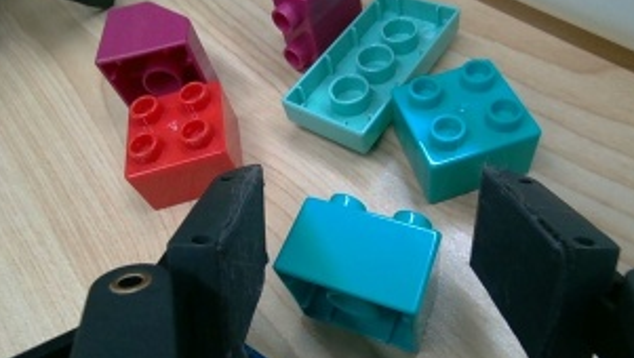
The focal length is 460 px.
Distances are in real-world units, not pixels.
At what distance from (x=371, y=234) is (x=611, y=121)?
0.306 feet

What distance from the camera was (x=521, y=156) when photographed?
124 mm

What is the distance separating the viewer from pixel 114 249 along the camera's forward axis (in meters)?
0.15

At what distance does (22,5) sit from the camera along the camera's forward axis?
246 millimetres

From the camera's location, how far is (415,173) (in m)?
0.14

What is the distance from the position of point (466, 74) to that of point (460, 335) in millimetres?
72

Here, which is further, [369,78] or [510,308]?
[369,78]

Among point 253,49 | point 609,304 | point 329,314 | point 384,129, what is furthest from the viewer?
point 253,49

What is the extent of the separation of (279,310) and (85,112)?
0.396 ft

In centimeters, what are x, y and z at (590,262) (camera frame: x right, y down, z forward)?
(4.0, 1.2, 6.5)

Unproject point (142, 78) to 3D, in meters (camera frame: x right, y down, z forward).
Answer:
(-0.060, -0.034, 0.160)

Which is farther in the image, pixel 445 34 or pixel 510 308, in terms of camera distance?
pixel 445 34

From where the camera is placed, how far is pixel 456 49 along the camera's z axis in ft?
0.55

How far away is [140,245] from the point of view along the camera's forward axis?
0.14 meters

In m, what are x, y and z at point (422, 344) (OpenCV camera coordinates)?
(0.026, 0.041, 0.111)

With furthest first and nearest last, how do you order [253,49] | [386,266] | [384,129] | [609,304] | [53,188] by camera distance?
[253,49] → [53,188] → [384,129] → [386,266] → [609,304]

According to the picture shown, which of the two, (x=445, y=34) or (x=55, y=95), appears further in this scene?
(x=55, y=95)

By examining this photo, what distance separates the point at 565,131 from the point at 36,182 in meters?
0.18

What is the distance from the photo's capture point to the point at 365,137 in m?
0.14

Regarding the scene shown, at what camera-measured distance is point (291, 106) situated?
0.15 metres

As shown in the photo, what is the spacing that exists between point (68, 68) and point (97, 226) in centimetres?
9.2

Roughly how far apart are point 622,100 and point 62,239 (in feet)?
0.61

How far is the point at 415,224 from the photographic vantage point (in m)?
0.10
